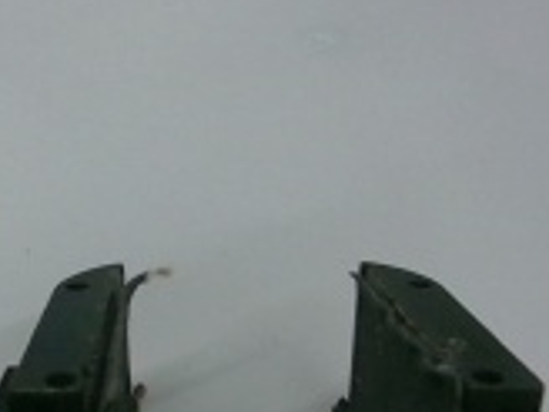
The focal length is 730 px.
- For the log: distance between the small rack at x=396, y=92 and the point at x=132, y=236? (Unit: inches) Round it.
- That's roughly 3 inches.
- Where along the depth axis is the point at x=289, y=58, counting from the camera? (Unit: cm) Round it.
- I'd say 19 centimeters.
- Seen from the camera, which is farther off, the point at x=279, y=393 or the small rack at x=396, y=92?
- The small rack at x=396, y=92.
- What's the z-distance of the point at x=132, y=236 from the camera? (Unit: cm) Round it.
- Roughly 14 centimeters.
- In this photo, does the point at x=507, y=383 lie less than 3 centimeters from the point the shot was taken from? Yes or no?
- No.
